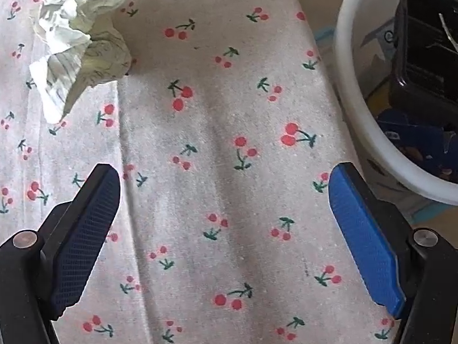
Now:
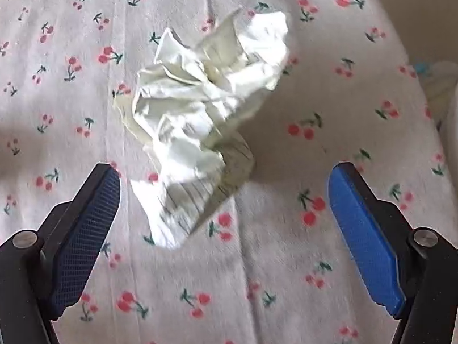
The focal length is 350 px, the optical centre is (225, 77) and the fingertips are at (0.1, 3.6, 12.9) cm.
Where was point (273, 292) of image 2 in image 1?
[145, 173]
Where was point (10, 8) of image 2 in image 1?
out of view
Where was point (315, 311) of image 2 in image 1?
[181, 193]
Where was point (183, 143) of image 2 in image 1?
[62, 28]
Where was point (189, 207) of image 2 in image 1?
[65, 78]
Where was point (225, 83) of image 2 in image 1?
out of view
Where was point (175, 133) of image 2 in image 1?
[57, 21]
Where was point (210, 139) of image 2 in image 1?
[78, 21]
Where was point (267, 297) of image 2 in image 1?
[139, 177]
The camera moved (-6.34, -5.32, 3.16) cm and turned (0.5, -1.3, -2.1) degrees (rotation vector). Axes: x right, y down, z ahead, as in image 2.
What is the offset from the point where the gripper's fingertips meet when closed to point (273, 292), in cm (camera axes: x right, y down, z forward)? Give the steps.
Same point in image 1: (145, 173)
Lens distortion: too large to triangulate
Depth by eye ≈ 14.6 cm
Right of the camera ≈ 2.3 cm
Down from the camera ≈ 10.4 cm
From the fingertips = (right, down, depth) − fingertips = (2.3, 10.4, 14.6) − (0.1, 3.6, 12.9) = (2.2, 6.8, 1.7) cm
Would closing now pinch that exact spot? no
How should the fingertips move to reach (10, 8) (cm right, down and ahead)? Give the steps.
Same point in image 1: out of view, so can't triangulate
Depth by eye ≈ 25.7 cm
Right of the camera ≈ -18.6 cm
Down from the camera ≈ -6.0 cm
From the fingertips = (right, down, depth) − fingertips = (-18.6, -6.0, 25.7) − (0.1, 3.6, 12.9) = (-18.7, -9.6, 12.8) cm
Would closing now pinch that exact spot? no
